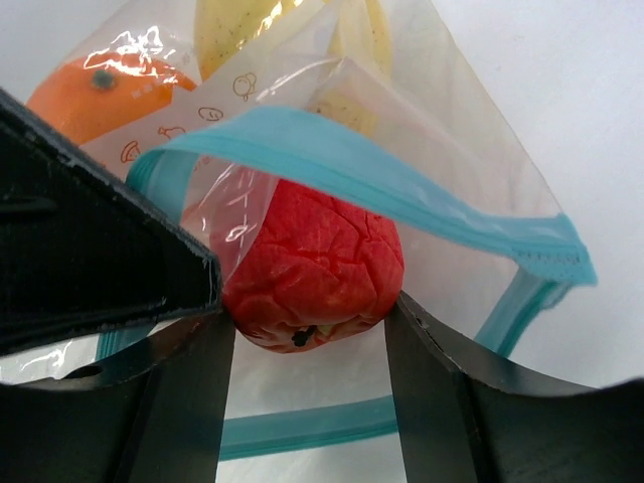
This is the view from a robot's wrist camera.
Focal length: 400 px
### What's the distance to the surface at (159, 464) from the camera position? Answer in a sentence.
In this image, the depth of the surface at (159, 464) is roughly 0.072 m.

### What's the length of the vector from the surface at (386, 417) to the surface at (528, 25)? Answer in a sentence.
Measured in 3D, the distance from the surface at (386, 417) to the surface at (528, 25) is 0.185 m.

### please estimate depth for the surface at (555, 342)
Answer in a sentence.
Relative to the camera, the surface at (555, 342) sits at a depth of 0.150 m.

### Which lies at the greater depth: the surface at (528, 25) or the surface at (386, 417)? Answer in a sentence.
Out of the surface at (528, 25) and the surface at (386, 417), the one further from the camera is the surface at (528, 25).

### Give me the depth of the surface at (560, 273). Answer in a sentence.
Along the camera's viewing axis, the surface at (560, 273) is 0.152 m out.

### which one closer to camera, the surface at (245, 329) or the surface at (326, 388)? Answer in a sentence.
For the surface at (245, 329) versus the surface at (326, 388), closer to the camera is the surface at (245, 329).

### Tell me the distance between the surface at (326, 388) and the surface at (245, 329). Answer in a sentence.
A straight line from the surface at (326, 388) to the surface at (245, 329) would be 0.064 m long.

